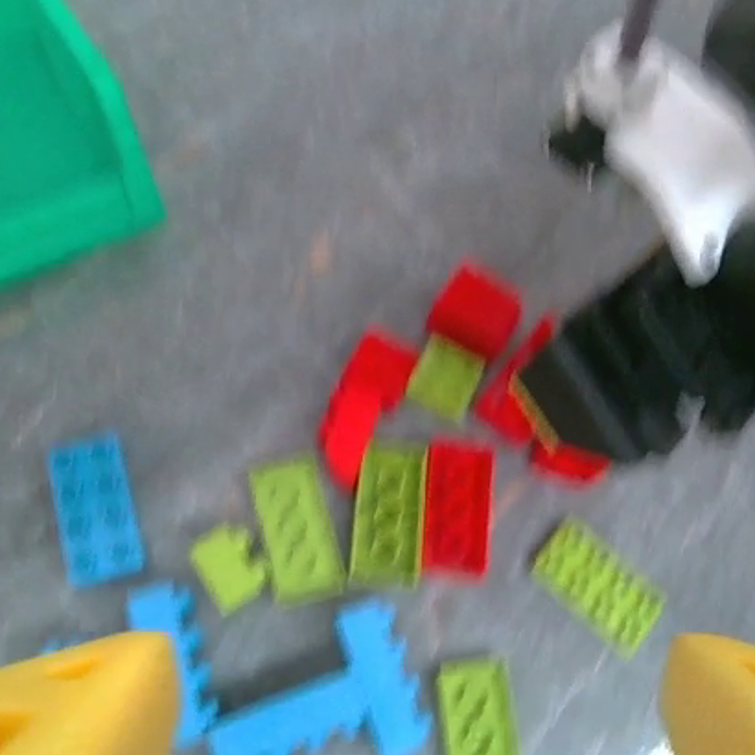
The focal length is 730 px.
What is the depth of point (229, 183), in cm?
41.4
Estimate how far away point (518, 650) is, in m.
0.35
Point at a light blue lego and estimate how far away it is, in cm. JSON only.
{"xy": [89, 470], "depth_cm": 32.9}
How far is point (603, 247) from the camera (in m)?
0.44
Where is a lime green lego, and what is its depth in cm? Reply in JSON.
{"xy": [481, 741], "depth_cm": 32.7}
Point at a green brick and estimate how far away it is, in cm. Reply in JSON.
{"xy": [290, 496], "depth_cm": 35.1}
